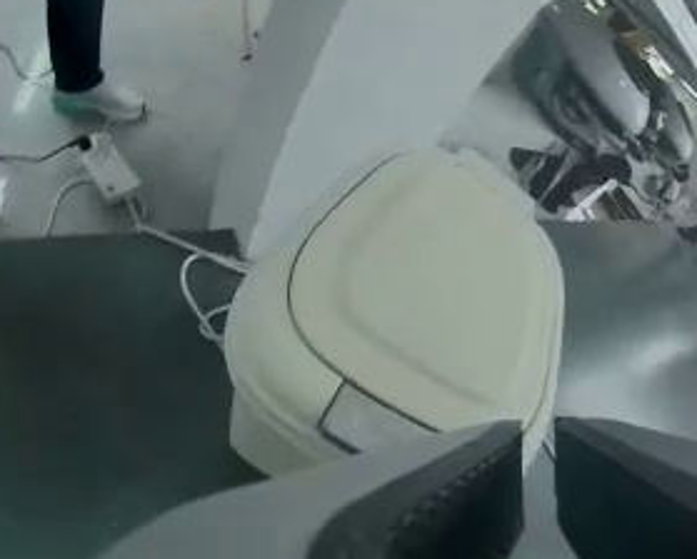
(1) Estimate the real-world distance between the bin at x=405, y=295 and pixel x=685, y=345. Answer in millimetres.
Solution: 1696 millimetres
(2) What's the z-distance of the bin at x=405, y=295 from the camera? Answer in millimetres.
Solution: 234 millimetres
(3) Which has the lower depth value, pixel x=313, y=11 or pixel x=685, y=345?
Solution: pixel x=313, y=11
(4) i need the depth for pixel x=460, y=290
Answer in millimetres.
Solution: 249 millimetres
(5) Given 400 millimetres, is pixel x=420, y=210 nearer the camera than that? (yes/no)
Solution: yes
